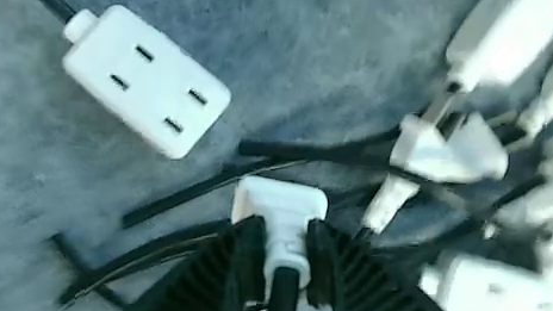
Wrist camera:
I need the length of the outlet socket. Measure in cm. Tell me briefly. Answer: around 5.6cm
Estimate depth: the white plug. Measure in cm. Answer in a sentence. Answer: It's roughly 13.7cm from the lens.
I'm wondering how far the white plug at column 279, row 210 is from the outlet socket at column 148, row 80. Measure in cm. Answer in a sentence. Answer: It comes to 7.0cm.
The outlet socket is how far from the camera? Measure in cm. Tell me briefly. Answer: Estimated at 17.4cm.
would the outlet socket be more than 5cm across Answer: no
